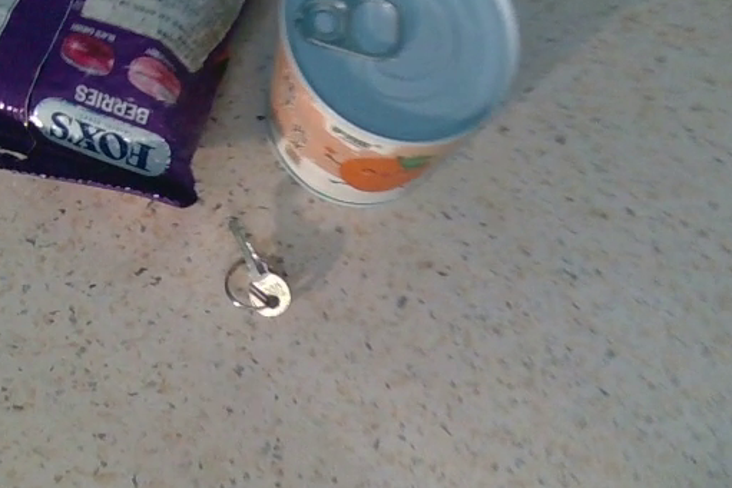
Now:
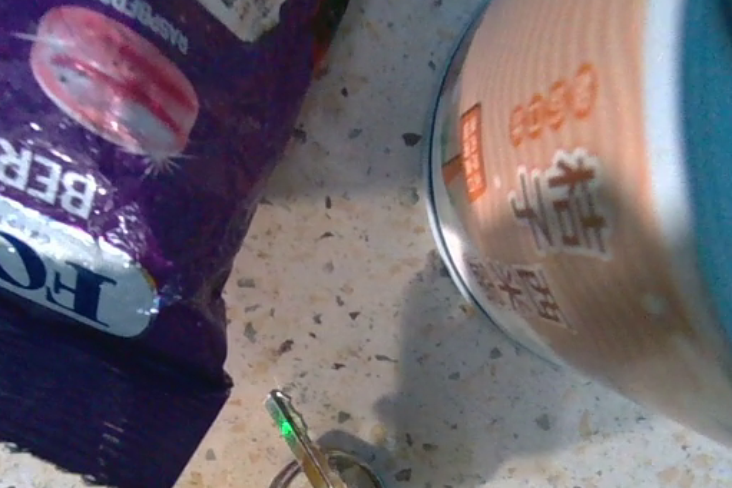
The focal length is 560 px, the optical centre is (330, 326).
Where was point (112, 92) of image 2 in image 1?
[154, 81]
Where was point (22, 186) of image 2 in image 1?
[122, 115]
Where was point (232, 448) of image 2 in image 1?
[199, 255]
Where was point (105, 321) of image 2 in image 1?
[148, 168]
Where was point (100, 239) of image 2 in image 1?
[150, 131]
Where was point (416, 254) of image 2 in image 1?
[269, 162]
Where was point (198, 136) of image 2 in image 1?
[180, 98]
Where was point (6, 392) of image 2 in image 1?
[119, 183]
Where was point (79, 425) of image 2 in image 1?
[148, 190]
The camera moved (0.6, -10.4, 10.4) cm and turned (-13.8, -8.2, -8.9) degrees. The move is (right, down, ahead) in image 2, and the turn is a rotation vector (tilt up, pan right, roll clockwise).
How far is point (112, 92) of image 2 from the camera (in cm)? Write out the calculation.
Same point in image 1: (154, 81)
Lens distortion: small
With the camera's turn undone = (154, 81) rotated by (13.8, 8.2, 8.9) degrees = (274, -113)
Parallax in y = -113 - 92 = -205 px
Pixels from centre = -113 - 326 = -439 px
Depth = (focal length · move down - pixels from centre · move ahead) / parallax = (560 · (-10.4) - (-439) · 10.4) / (-205) = (-5824 - (-4565.6)) / (-205) = -1258.4 / (-205) = 6.1 cm
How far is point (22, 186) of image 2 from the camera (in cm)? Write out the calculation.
Same point in image 1: (122, 115)
Lens distortion: small
With the camera's turn undone = (122, 115) rotated by (13.8, 8.2, 8.9) degrees = (236, -73)
Parallax in y = -73 - 186 = -259 px
Pixels from centre = -73 - 326 = -399 px
Depth = (focal length · move down - pixels from centre · move ahead) / parallax = (560 · (-10.4) - (-399) · 10.4) / (-259) = (-5824 - (-4149.6)) / (-259) = -1674.4 / (-259) = 6.5 cm
